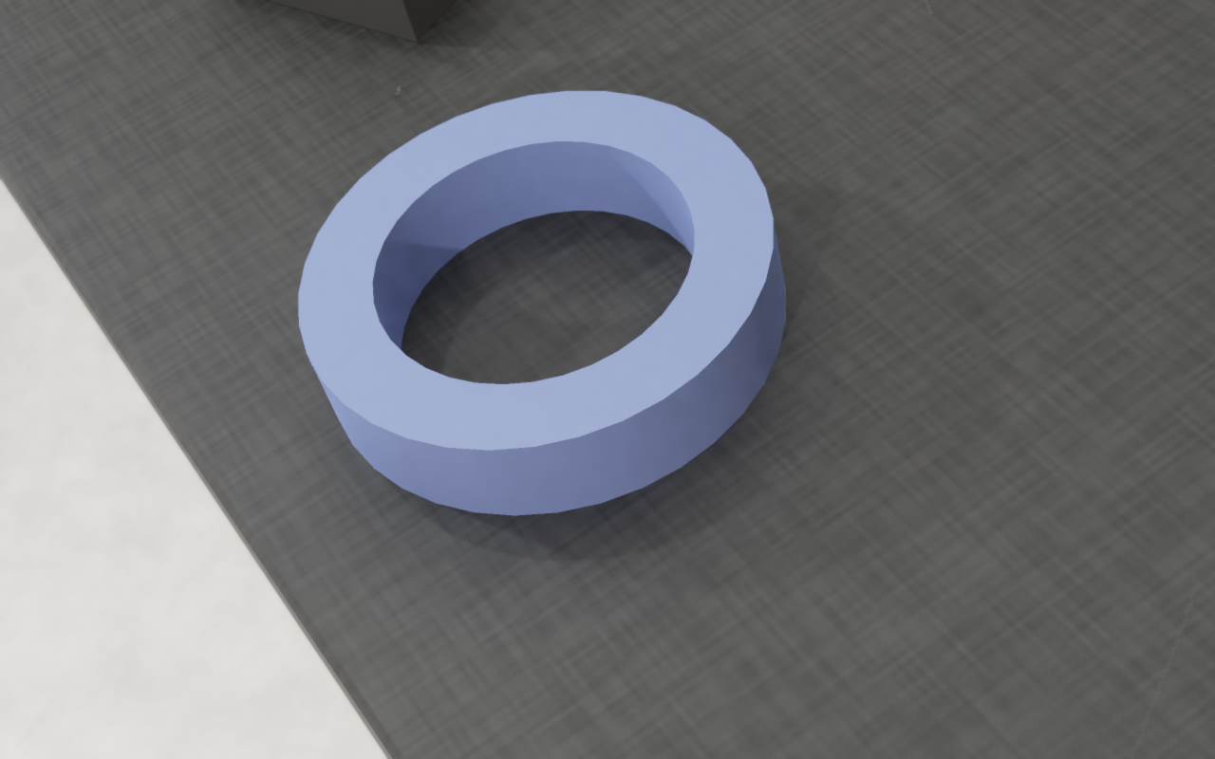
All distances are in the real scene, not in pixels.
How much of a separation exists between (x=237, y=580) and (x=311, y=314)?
1.121 metres

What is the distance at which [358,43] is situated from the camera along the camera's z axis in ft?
1.765

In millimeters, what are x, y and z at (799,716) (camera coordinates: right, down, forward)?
(38, 67, 374)

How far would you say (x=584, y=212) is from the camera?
477 millimetres

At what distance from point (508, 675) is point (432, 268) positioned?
0.120m

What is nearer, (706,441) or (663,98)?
(706,441)

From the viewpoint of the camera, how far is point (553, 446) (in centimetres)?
40.0

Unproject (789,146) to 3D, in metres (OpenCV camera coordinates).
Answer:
(0.046, -0.059, 0.477)

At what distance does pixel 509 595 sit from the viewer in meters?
0.406

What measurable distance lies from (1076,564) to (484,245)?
17.2cm

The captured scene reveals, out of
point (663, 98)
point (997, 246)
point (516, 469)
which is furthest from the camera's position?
point (663, 98)

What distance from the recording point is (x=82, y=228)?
0.510 meters

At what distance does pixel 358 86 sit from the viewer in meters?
0.526

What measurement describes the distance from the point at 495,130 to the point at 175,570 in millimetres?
1142

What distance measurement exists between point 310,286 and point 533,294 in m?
0.055

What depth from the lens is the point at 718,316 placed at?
1.355 feet

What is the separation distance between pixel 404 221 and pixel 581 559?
0.100 meters

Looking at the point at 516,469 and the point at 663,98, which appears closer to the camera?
the point at 516,469

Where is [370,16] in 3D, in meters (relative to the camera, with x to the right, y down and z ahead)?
(-0.067, -0.103, 0.535)

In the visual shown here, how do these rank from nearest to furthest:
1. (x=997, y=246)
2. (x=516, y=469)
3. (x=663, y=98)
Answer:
1. (x=516, y=469)
2. (x=997, y=246)
3. (x=663, y=98)

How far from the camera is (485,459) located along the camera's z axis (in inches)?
15.92

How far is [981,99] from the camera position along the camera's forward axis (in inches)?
18.69

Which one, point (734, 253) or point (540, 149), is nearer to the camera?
point (734, 253)
